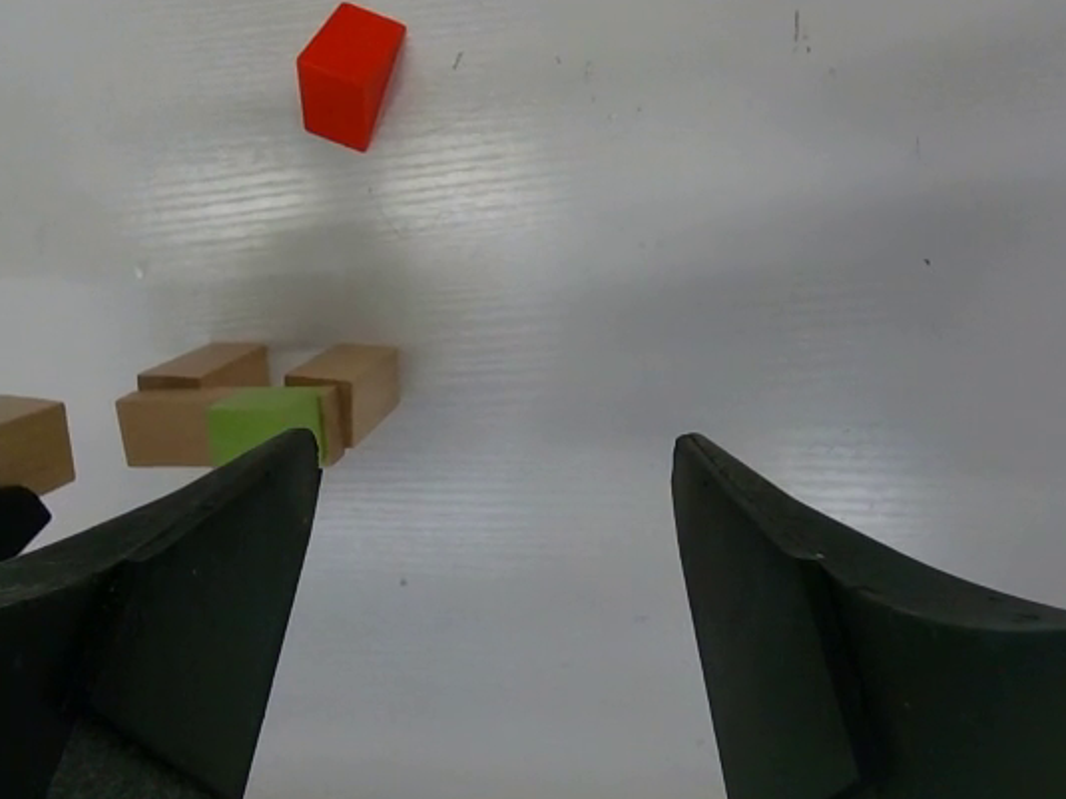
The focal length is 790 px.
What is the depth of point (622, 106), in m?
0.27
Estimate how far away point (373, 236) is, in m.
0.30
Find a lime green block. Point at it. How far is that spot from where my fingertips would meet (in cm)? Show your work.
Where the fingertips would meet: at (491, 449), depth ≈ 14.9 cm
Lime green block: at (250, 415), depth ≈ 22.6 cm
Ahead = object depth - fingertip depth = 22.6 - 14.9 = 7.7 cm
Right of the fingertips ≈ -7.3 cm
Down from the fingertips ≈ 0.0 cm
Distance = √(ahead² + right² + down²) = √(7.7² + (-7.3)² + 0.0²) = 10.6 cm
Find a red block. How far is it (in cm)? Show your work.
Pixel: (347, 64)
Edge pixels: (322, 134), (364, 9)
Size in pixels = √((364 - 322)² + (134 - 9)²) = 132 px
True size ≈ 4.6 cm
Distance = focal length × true size / size in pixels = 790 × 4.6 / 132 = 27.5 cm
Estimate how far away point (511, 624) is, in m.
0.33
